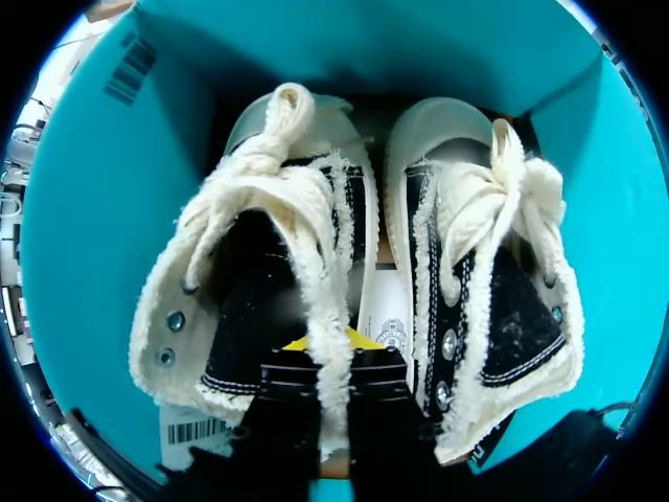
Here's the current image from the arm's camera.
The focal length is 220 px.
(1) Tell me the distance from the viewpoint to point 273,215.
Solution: Approximately 6.8 centimetres.
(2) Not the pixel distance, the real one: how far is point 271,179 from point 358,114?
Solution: Straight line: 11.8 centimetres.
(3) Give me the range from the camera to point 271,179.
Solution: Close to 7.0 centimetres.
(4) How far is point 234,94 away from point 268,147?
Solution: ~10.9 centimetres
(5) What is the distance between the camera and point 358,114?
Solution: Estimated at 14.7 centimetres.
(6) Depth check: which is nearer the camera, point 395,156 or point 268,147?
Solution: I'd say point 268,147.
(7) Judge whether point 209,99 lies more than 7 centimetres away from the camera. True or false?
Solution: True.
